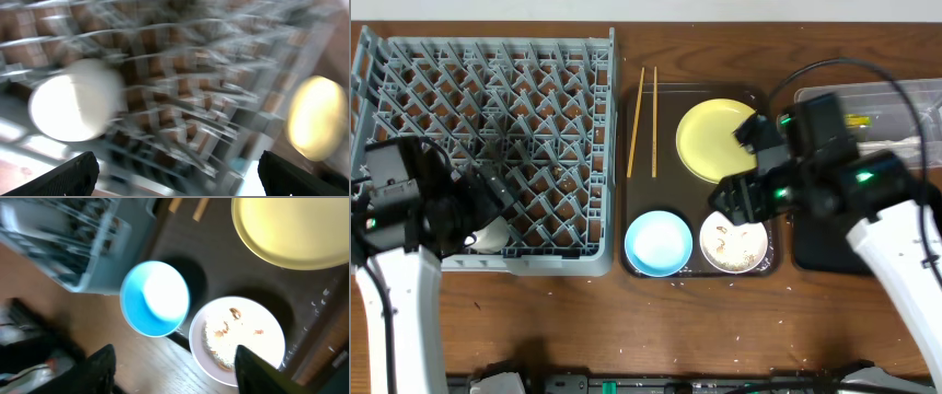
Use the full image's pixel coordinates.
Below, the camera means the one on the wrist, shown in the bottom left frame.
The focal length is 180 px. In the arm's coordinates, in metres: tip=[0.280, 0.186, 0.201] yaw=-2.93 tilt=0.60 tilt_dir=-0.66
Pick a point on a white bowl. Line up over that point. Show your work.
White bowl: pixel (267, 333)
Spot straight below the gripper: (224, 319)
Error right in the image ≈ 0.061 m
Error up in the image ≈ -0.018 m
Image right, in the arm's axes = (cos(yaw), sin(yaw)) = (cos(-2.93), sin(-2.93)) = (-0.978, -0.210)
Image up, in the arm's axes = (-sin(yaw), cos(yaw)) = (0.210, -0.978)
Move = error right × image right + error up × image up = 0.061 × (-0.978, -0.210) + (-0.018) × (0.210, -0.978) = (-0.063, 0.005) m
New position = tip + move = (0.280, 0.186) + (-0.063, 0.005) = (0.217, 0.191) m
Distance to move = √((-0.063)² + 0.005²) = 0.063 m
Already lined up (within 0.02 m)? 0.063 ≥ 0.02, so no
